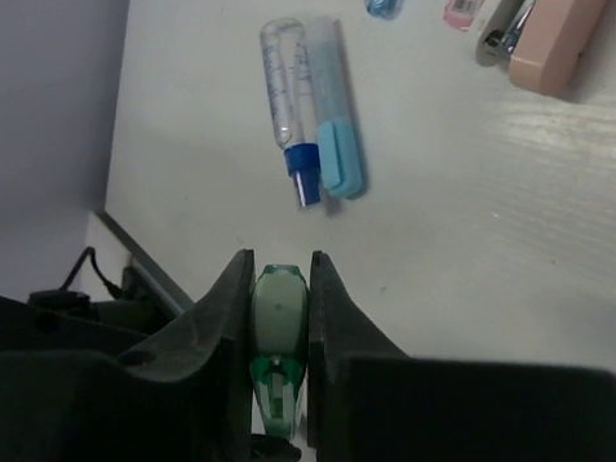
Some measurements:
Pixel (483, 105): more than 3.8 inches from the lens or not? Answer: Yes.
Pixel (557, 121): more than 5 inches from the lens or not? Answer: Yes.
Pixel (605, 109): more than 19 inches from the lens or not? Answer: No.
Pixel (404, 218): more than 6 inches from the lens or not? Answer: Yes.
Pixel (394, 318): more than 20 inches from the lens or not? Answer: No.
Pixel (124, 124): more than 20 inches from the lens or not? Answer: Yes.
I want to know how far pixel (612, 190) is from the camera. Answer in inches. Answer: 7.5
